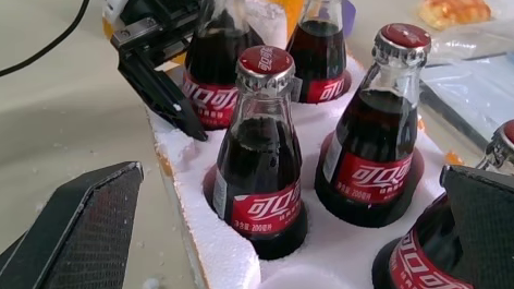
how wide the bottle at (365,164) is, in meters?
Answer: About 0.04m.
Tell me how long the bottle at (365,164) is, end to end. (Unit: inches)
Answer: About 5in.
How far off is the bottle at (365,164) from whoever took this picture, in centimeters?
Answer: About 25cm.
